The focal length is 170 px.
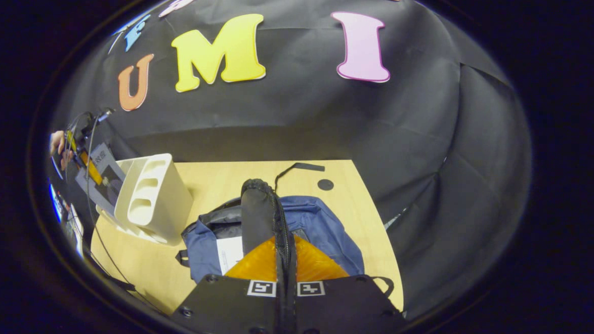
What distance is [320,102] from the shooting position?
498mm

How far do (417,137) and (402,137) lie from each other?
7.3 centimetres

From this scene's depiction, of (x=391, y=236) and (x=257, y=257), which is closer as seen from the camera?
(x=257, y=257)

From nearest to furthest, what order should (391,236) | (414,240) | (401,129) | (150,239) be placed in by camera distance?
(150,239) < (401,129) < (414,240) < (391,236)

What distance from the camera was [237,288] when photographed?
0.056m

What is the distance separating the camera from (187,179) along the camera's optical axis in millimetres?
595

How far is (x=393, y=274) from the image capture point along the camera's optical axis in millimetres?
267

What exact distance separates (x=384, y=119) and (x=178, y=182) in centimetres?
71.7

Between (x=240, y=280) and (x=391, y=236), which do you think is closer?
(x=240, y=280)

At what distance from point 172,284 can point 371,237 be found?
22.31 inches

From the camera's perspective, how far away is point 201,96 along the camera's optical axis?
0.491 meters

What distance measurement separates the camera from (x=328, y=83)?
1.490ft

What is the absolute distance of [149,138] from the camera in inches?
23.15

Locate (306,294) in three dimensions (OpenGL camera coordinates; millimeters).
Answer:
(6, -67, -56)

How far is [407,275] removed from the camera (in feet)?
1.726

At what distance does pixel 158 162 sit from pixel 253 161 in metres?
0.389

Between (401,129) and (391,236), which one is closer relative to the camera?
(401,129)

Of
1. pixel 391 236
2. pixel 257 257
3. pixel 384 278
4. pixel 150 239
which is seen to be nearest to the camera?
pixel 257 257

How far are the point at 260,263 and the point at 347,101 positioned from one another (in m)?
0.538

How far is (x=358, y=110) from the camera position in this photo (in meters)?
0.502

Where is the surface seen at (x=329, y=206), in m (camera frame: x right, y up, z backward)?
(0.098, -0.130, -0.474)

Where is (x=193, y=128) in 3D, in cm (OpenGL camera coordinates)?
(-41.2, 18.8, -56.2)

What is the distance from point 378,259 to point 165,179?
604 mm
